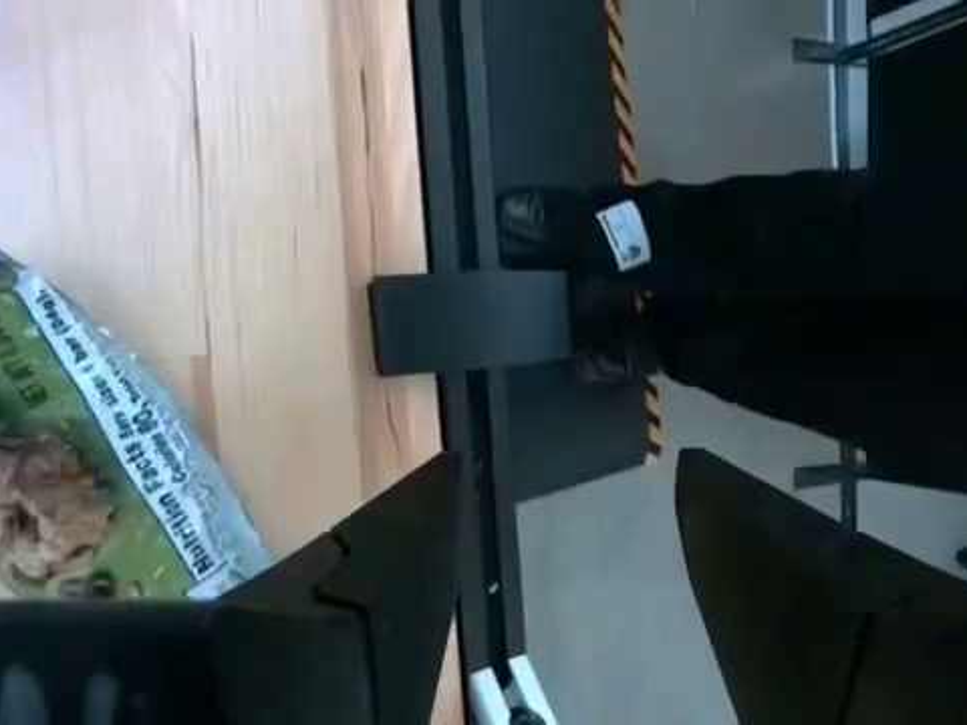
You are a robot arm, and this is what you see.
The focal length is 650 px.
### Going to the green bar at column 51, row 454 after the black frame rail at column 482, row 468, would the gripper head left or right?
Left.

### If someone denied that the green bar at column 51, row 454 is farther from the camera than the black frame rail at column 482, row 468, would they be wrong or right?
Right.

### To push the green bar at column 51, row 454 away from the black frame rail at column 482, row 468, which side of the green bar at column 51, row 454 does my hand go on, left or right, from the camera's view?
Right.

